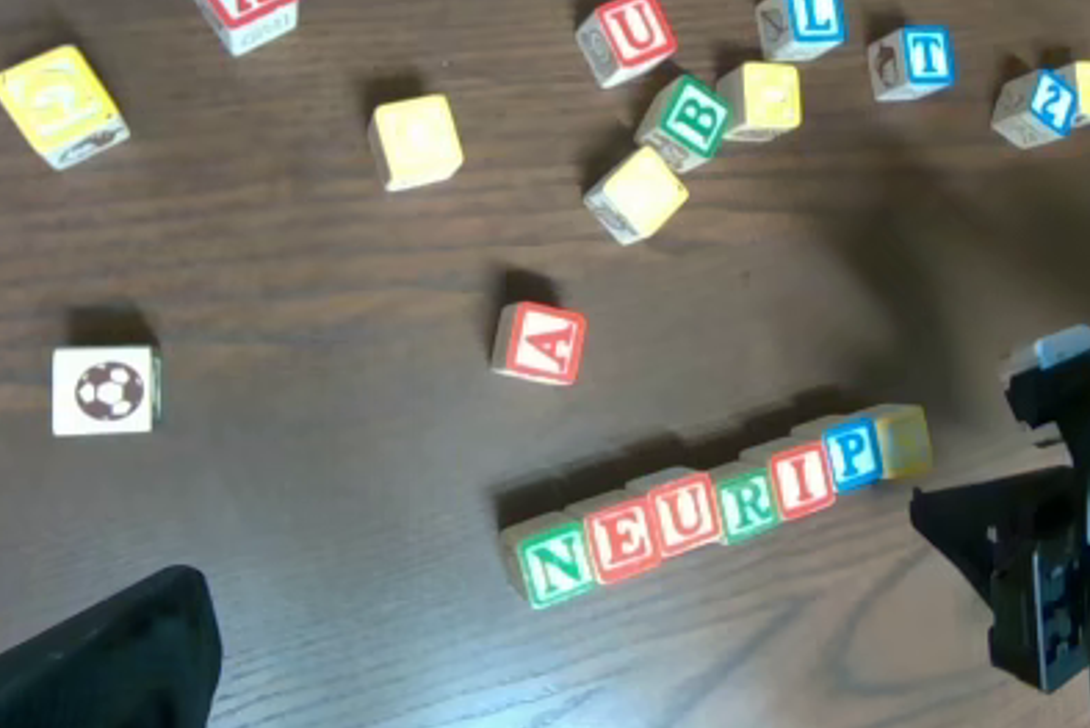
How wide should I open the fingers to get around the yellow cube @ column 413, row 139?

Best guess: 3.3 centimeters.

Give me the direct distance from the blue-faced cube @ column 800, row 23 to the yellow cube @ column 413, row 139.

Somewhere around 19.7 centimeters.

What depth would a depth sensor at the camera report for the blue-faced cube @ column 800, row 23?

Its depth is about 43.6 centimeters.

